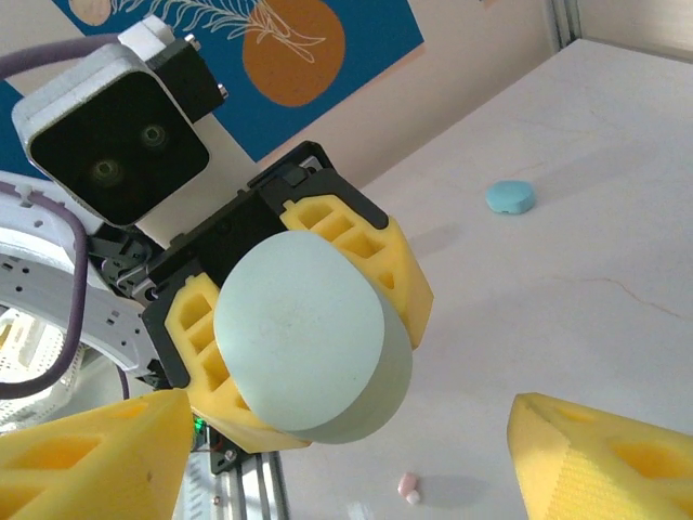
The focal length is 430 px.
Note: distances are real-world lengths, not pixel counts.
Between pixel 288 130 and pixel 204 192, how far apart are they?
0.58 m

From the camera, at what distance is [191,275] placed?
0.15m

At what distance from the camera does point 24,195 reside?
0.957 feet

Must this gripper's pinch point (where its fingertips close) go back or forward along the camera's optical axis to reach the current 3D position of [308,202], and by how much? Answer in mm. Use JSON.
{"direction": "forward", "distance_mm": 52}

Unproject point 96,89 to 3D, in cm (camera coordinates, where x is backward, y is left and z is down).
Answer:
(-11.3, 6.7, -4.6)

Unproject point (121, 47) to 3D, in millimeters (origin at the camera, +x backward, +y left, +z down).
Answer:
(-125, 66, -63)

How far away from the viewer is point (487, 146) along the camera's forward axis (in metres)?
0.66

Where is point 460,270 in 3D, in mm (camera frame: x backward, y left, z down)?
(-533, -146, 13)

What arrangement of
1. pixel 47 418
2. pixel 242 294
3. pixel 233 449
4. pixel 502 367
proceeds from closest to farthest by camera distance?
pixel 242 294 < pixel 502 367 < pixel 233 449 < pixel 47 418

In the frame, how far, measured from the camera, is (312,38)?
0.65m

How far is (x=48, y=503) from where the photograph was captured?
0.175 ft

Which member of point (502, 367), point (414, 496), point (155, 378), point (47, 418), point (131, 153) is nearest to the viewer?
point (131, 153)

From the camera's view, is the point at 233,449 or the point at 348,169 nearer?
the point at 233,449

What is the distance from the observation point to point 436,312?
20.16 inches

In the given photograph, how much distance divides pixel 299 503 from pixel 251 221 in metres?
0.39

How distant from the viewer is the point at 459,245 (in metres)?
0.56

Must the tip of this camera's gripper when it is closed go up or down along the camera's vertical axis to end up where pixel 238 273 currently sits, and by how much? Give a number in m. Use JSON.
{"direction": "up", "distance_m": 0.030}

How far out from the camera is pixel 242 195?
0.547ft

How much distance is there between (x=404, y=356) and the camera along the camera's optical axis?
0.10m

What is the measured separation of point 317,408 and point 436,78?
0.76m

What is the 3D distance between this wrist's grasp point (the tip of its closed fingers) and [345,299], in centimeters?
2.5

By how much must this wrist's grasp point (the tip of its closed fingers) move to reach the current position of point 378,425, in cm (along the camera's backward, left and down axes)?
(-0.5, -0.7, 0.5)

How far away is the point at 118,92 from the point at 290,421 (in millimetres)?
99

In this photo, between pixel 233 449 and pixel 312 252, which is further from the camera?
pixel 233 449

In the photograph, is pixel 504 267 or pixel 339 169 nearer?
pixel 504 267

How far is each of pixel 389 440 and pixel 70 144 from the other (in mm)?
411

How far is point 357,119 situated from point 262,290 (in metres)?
0.69
